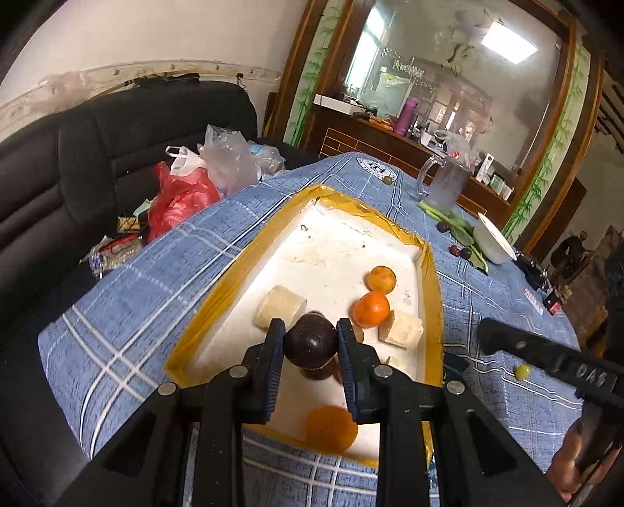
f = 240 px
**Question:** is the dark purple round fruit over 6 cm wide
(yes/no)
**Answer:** no

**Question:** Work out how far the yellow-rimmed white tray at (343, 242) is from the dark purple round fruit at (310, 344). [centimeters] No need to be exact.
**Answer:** roughly 22 cm

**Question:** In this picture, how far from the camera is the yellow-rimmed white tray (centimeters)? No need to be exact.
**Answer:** roughly 31 cm

